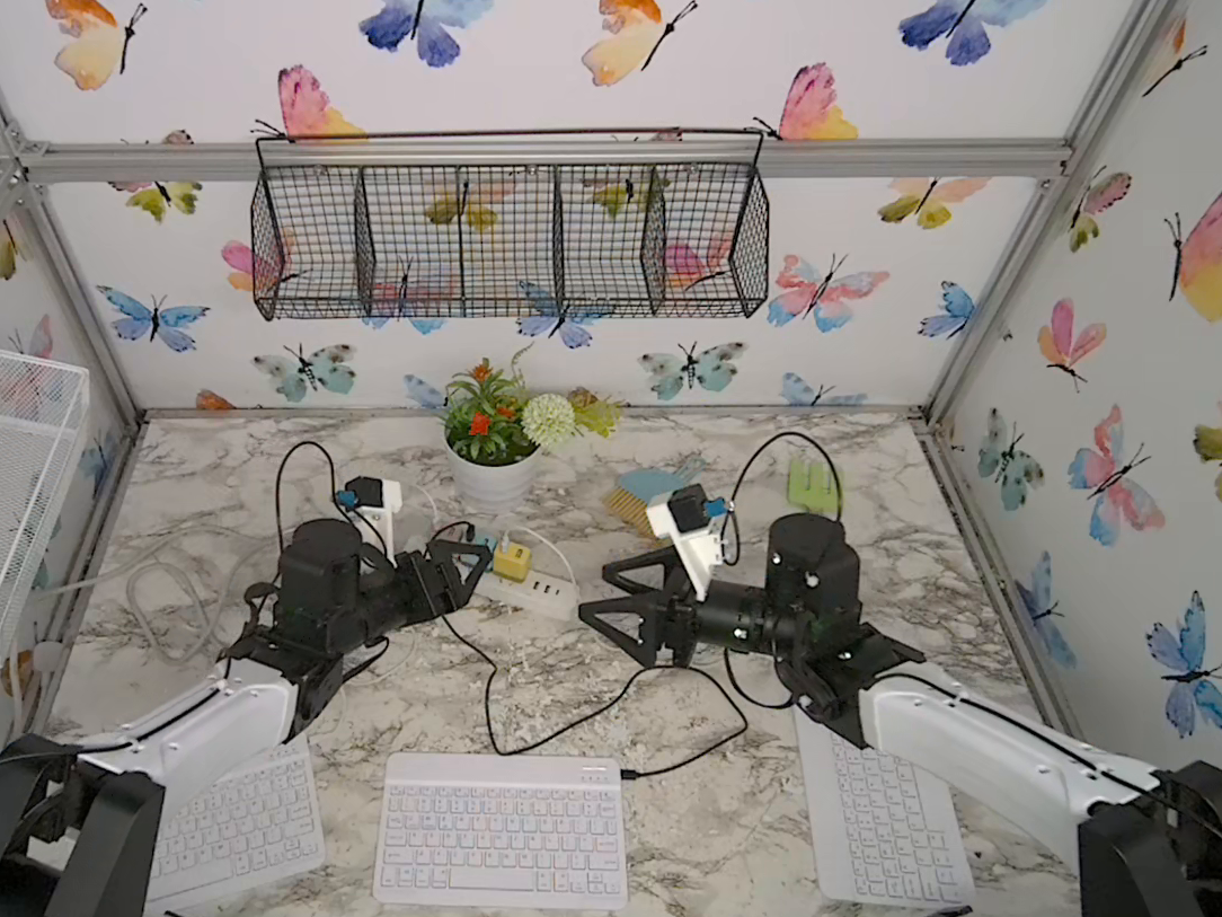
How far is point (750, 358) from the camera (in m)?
1.210
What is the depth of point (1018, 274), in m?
1.060
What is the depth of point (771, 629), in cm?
68.6
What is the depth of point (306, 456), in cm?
119.3
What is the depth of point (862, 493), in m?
1.144
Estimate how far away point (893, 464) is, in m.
1.181
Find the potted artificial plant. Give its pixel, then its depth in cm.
(495, 434), 100.6 cm
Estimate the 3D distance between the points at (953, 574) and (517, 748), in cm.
59.3
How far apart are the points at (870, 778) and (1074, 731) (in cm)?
29.2
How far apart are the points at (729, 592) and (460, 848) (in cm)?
37.6
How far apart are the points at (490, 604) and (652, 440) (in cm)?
36.0
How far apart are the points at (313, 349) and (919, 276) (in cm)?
81.4
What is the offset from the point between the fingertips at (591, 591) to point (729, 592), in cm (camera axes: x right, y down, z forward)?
11.1, -0.6, -6.2
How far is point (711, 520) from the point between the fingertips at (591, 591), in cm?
13.6
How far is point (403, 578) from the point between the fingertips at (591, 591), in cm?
17.4
